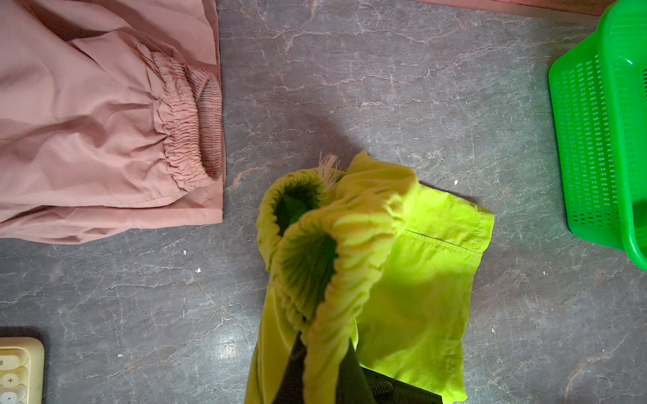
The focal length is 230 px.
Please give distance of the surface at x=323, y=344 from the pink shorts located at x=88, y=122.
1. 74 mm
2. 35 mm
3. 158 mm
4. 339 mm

4

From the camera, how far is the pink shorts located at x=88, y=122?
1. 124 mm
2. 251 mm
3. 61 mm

2

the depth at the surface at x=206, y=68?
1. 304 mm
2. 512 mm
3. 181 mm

1

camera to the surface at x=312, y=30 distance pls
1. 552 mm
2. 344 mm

2

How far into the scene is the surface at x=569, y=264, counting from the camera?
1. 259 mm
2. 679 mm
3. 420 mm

3

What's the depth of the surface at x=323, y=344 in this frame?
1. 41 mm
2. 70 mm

2

